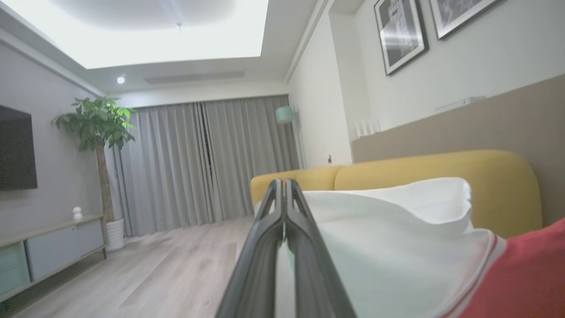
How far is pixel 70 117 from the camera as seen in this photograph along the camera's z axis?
234.4cm

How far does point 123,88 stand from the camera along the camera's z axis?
3.294 metres

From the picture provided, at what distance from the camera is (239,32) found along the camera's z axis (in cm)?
259.1

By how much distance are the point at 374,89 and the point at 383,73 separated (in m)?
0.172

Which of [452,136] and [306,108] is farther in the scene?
[306,108]

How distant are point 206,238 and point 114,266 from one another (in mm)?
923

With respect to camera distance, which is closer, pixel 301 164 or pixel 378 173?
pixel 378 173

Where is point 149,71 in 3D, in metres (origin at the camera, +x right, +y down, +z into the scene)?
(-1.860, -1.352, 2.964)

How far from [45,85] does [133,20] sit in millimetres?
1185

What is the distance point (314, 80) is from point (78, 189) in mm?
3125

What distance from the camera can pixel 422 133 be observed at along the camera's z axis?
120.5 centimetres

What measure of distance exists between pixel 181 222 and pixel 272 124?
223.5 centimetres

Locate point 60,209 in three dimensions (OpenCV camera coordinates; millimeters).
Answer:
(-2347, 439, 2176)

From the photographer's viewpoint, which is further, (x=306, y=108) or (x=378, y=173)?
(x=306, y=108)

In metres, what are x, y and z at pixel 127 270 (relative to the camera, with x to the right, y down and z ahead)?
(-1.412, 0.933, 1.911)

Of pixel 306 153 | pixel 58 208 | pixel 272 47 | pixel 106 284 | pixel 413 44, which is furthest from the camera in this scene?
pixel 306 153

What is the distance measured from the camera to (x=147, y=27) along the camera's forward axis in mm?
2277

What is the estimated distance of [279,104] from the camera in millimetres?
3876

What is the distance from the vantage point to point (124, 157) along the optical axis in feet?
11.027

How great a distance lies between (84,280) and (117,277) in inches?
12.85

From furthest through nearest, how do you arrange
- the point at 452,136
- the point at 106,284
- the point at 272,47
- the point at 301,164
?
the point at 301,164
the point at 272,47
the point at 106,284
the point at 452,136

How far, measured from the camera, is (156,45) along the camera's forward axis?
102.29 inches

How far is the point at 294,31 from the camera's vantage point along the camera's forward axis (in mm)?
2628
